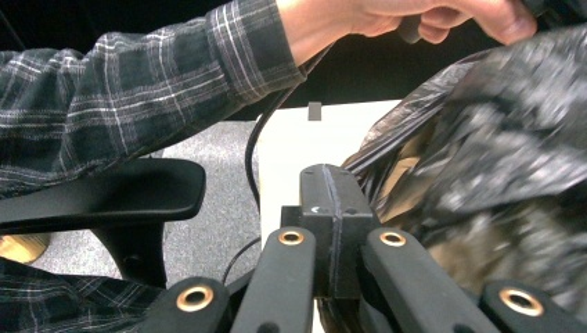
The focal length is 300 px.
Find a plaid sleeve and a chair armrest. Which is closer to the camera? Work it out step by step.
Plaid sleeve: at (98, 107), depth: about 24.5 cm
Chair armrest: at (150, 190), depth: about 35.6 cm
Comparison: 24.5 < 35.6
Answer: plaid sleeve
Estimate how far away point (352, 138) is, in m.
0.411
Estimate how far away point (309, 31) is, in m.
0.229
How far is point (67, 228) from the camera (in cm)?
34.5
